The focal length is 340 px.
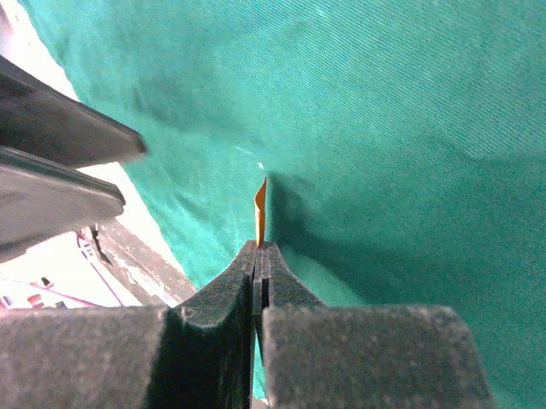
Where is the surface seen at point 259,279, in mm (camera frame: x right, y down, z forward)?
(-4, 21, 97)

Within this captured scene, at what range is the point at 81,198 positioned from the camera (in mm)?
125

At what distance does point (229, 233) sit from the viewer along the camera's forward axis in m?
0.186

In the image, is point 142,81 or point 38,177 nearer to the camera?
point 38,177

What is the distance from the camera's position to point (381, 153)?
0.103m

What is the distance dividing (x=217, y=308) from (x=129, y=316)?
0.044 meters

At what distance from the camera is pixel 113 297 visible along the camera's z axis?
20.78 inches

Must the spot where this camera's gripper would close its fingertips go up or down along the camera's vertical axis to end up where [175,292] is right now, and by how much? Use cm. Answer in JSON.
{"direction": "down", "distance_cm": 6.1}

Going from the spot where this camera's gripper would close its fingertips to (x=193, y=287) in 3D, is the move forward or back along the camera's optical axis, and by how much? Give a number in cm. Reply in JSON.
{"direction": "forward", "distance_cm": 12.3}

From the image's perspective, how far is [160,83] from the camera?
17.2 centimetres

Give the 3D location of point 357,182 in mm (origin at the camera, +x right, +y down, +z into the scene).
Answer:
(28, -8, 114)

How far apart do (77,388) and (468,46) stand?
0.094 meters

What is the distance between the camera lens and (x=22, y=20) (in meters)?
0.285

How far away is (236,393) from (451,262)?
73mm

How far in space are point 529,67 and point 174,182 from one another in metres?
0.181

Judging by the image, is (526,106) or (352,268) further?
(352,268)

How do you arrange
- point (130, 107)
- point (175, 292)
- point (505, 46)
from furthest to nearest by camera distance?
point (175, 292)
point (130, 107)
point (505, 46)

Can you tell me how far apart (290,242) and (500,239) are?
0.272 feet

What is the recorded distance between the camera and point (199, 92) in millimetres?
153

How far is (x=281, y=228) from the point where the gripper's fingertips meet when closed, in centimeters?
1.3

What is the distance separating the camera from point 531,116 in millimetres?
74

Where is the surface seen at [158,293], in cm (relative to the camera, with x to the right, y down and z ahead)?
(-12.0, 9.0, 34.5)

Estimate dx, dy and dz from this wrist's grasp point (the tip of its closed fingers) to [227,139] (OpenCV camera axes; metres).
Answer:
(-0.015, -0.049, 0.004)

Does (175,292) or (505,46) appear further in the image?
(175,292)

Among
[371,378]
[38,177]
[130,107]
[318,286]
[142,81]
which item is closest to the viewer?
[371,378]

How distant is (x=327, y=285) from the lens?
0.146 m

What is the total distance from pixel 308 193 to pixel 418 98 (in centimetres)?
5.5
